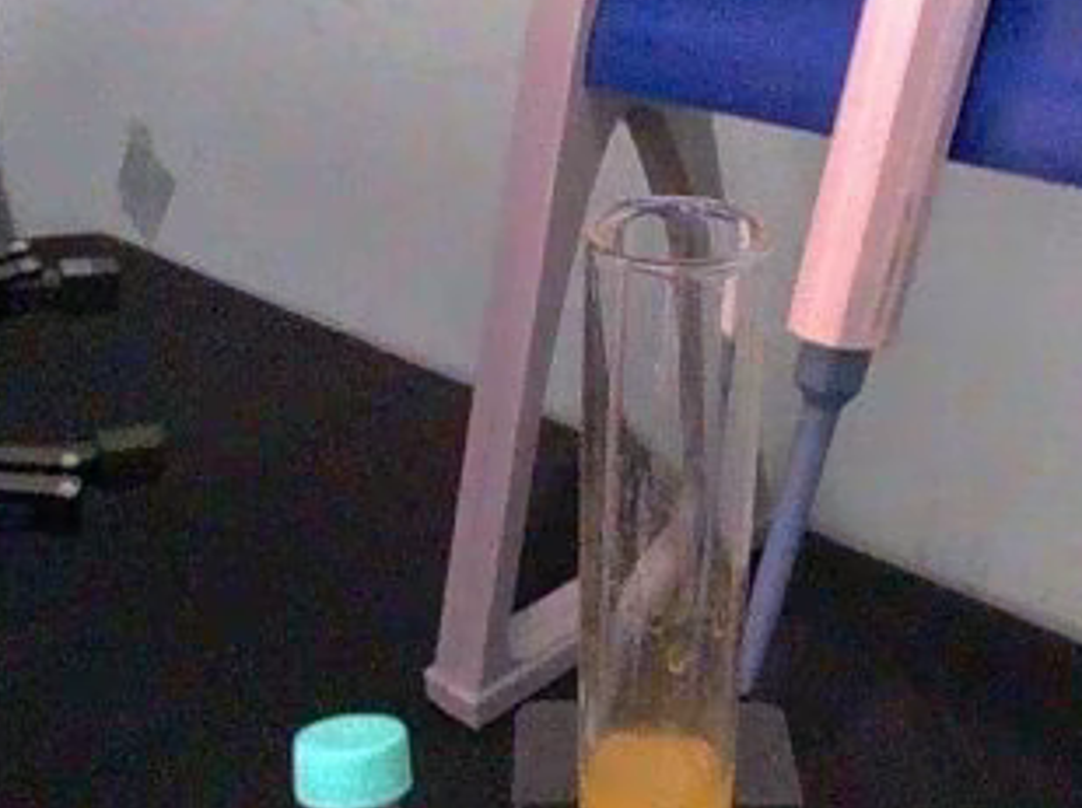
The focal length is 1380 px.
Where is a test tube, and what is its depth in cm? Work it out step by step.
Pixel: (639, 578)
Edge pixels: (582, 610), (740, 613)
Span in pixels = sqrt((740 - 582)^2 + (613 - 610)^2) = 158 px
Physical span ≈ 1.5 cm
Distance = focal length * physical span / span in pixels = 1380 * 1.5 / 158 = 13.1 cm
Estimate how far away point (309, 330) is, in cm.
74.3
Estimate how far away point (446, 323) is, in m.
0.688
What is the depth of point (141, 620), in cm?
49.4
